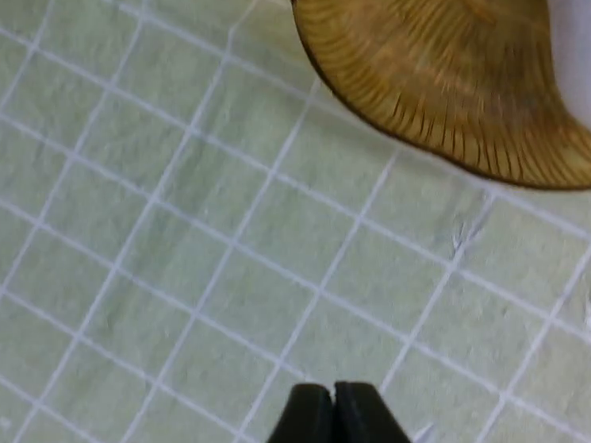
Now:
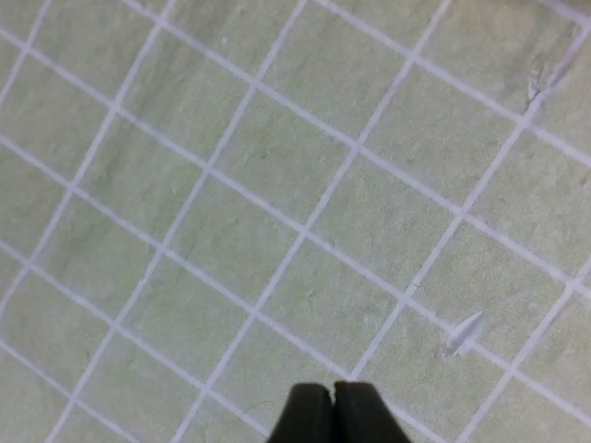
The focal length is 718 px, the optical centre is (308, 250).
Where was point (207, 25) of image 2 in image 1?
[191, 200]
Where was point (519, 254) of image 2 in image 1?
[459, 373]
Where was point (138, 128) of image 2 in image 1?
[135, 284]
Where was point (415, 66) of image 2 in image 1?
[362, 225]
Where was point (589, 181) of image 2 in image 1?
[508, 310]
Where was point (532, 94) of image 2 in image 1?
[457, 245]
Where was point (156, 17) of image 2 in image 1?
[149, 195]
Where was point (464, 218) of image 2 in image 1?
[412, 345]
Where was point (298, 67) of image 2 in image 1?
[268, 229]
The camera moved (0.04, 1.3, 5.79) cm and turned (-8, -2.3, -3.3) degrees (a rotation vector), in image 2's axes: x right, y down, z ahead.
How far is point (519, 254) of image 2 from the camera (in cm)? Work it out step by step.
Match in image 1: (459, 373)
Lens distortion: small
Corrected for the turn = (459, 373) rotated by (8, 2.3, 3.3) degrees = (482, 281)
Parallax in x = 482 - 519 = -37 px
Pixels from centre = 482 - 308 = 174 px
Depth = (focal length · move right - pixels from centre · move ahead) / parallax = (718 · 0.04 - 174 · 5.79) / (-37) = (28.72 - 1007.46) / (-37) = -978.74 / (-37) = 26.5 cm
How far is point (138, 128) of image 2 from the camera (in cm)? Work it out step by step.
Match in image 1: (135, 284)
Lens distortion: small
Corrected for the turn = (135, 284) rotated by (8, 2.3, 3.3) degrees = (166, 175)
Parallax in y = 175 - 128 = 47 px
Pixels from centre = 175 - 250 = -75 px
Depth = (focal length · move down - pixels from centre · move ahead) / parallax = (718 · 1.3 - (-75) · 5.79) / 47 = (933.4 - (-434.25)) / 47 = 1367.65 / 47 = 29.1 cm
